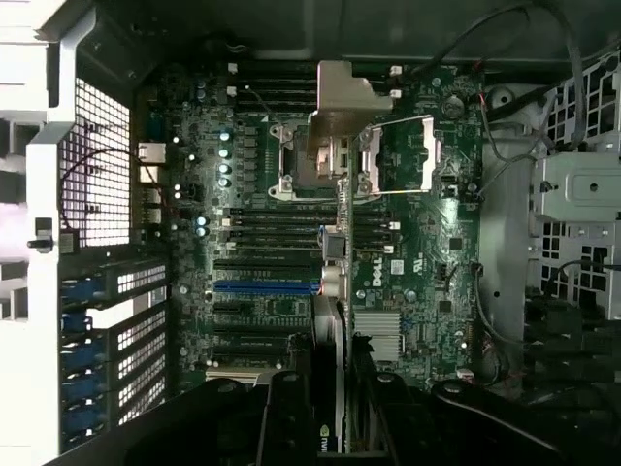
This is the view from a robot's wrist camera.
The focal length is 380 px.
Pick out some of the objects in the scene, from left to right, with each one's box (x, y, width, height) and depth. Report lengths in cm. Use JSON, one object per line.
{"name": "blue PCIe slot", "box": [61, 373, 44, 31], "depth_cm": 23.5}
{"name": "green computer motherboard", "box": [147, 62, 335, 329], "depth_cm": 35.3}
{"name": "black RAM slot", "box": [212, 323, 97, 14], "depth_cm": 35.7}
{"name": "blue PCIe slot", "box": [213, 281, 107, 14], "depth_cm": 34.7}
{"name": "black RAM slot", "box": [213, 259, 102, 13], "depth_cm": 34.9}
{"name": "black RAM slot", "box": [229, 234, 88, 13], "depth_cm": 34.9}
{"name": "black RAM slot", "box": [229, 227, 89, 14], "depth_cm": 35.1}
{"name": "black RAM slot", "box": [231, 216, 105, 13], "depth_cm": 35.0}
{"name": "black RAM slot", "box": [237, 79, 80, 16], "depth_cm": 34.8}
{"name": "black cable", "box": [542, 259, 79, 39], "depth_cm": 33.7}

